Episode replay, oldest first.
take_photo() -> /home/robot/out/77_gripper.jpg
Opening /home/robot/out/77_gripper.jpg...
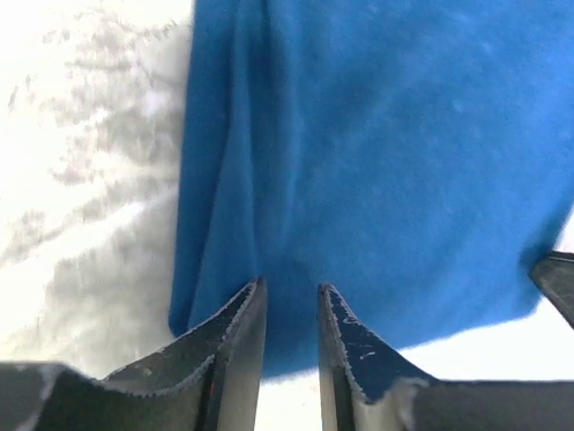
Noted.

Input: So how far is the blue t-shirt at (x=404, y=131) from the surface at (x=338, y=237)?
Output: 4.9 centimetres
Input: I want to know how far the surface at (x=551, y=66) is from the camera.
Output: 20.5 centimetres
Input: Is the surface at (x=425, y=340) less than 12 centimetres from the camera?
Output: no
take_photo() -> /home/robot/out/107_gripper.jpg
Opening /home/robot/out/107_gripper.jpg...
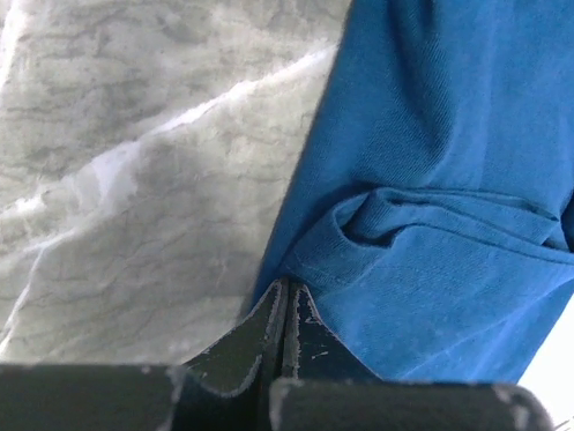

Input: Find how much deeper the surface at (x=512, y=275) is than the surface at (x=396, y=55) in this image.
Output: 5.3 centimetres
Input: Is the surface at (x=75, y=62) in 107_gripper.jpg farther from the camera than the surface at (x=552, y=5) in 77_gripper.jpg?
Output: no
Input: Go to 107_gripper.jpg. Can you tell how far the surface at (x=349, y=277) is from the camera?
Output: 15.1 centimetres
